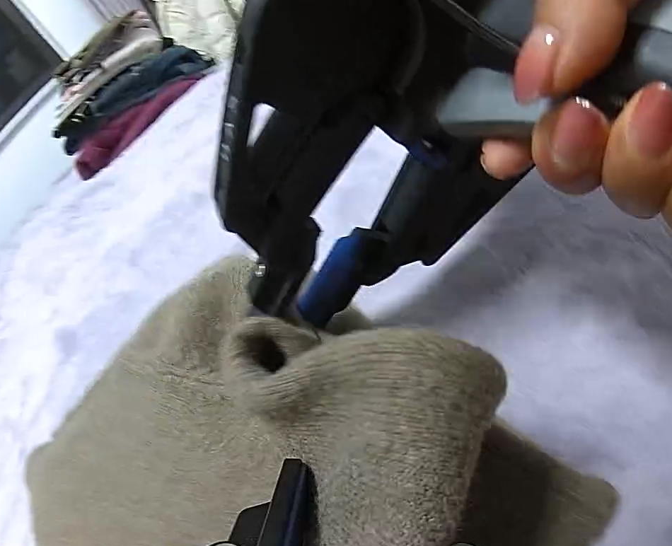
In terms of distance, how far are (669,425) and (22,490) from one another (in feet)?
1.505

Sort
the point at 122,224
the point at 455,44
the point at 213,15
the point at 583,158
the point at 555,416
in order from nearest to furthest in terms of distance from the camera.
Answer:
1. the point at 583,158
2. the point at 455,44
3. the point at 555,416
4. the point at 122,224
5. the point at 213,15

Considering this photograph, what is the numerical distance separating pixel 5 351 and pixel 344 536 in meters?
0.659

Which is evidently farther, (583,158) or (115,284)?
(115,284)

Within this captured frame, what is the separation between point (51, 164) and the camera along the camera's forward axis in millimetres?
1465

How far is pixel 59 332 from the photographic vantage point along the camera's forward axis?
393 millimetres

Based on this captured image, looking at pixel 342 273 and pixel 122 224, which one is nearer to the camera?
pixel 342 273

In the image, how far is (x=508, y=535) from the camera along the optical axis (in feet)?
0.347

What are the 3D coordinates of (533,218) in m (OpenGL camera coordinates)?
(0.093, 0.029, -0.192)

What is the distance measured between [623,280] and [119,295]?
37.5cm

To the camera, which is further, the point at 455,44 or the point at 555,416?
the point at 555,416

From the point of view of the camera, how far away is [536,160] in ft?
0.286

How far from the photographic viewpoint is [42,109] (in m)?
1.389

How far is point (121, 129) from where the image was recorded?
2.527 feet

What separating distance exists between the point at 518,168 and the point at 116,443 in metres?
0.212

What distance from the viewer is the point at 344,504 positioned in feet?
0.268

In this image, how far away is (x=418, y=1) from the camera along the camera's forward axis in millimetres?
92

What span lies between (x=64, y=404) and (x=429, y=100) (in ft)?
1.188

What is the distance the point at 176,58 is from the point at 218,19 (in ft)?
2.499

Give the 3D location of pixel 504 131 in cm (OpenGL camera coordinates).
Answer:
(3.9, 3.5, -9.4)

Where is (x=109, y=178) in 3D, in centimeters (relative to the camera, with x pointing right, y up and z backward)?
(-38.8, 17.9, -67.1)

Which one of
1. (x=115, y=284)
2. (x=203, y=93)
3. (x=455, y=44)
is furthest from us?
(x=203, y=93)

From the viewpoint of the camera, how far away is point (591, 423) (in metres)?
0.121
